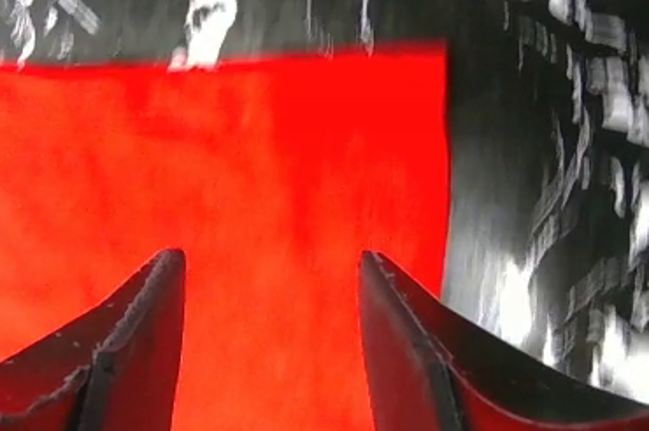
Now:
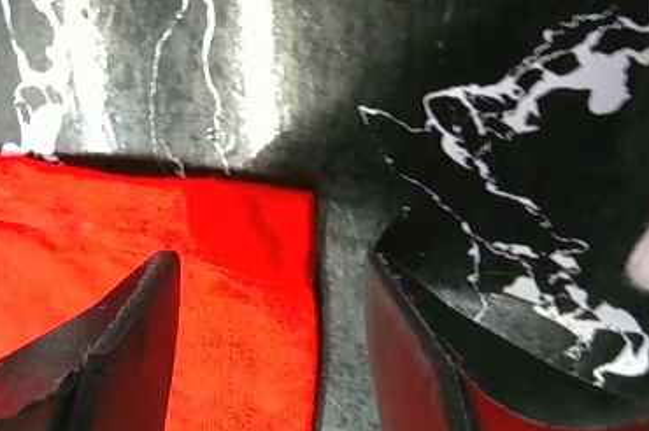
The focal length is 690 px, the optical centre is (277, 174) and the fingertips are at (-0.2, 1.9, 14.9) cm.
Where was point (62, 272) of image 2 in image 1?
[217, 169]
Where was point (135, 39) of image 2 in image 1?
out of view
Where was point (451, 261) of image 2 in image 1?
[559, 102]
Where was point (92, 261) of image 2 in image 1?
[247, 153]
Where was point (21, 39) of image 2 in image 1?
out of view
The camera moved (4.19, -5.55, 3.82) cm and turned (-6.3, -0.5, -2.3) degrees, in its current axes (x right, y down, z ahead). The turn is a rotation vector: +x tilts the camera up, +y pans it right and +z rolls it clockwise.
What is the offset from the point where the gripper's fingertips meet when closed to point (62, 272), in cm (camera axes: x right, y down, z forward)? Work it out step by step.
Same point in image 1: (217, 169)
Lens distortion: small
Corrected for the turn = (217, 169) rotated by (6.3, 0.5, 2.3) degrees = (224, 91)
Disparity in y = 91 − 272 = -181 px
Pixels from centre = 91 − 174 = -83 px
Depth = (focal length × move down − pixels from centre × move ahead) ÷ disparity = (690 × (-5.55) − (-83) × 3.82) ÷ (-181) = (-3829.5 − (-317.06)) ÷ (-181) = -3512.44 ÷ (-181) = 19.4 cm
Right of the camera = (x − centre x) × depth ÷ focal length = (62 − 277) × 19.4 ÷ 690 = -6.0 cm
Down from the camera = (y − centre y) × depth ÷ focal length = (272 − 174) × 19.4 ÷ 690 = 2.8 cm
From the fingertips = (right, down, depth) − fingertips = (-6.0, 2.8, 19.4) − (-0.2, 1.9, 14.9) = (-5.8, 0.9, 4.5) cm
Between the fingers? no
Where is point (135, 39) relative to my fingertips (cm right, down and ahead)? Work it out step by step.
Same point in image 1: out of view, so can't triangulate
Depth ≈ 15.1 cm
Right of the camera = (x − centre x) × depth ÷ focal length = (135 − 277) × 15.1 ÷ 690 = -3.1 cm
Down from the camera = (y − centre y) × depth ÷ focal length = (39 − 174) × 15.1 ÷ 690 = -3.0 cm
From the fingertips = (right, down, depth) − fingertips = (-3.1, -3.0, 15.1) − (-0.2, 1.9, 14.9) = (-2.9, -4.9, 0.2) cm
Between the fingers? no
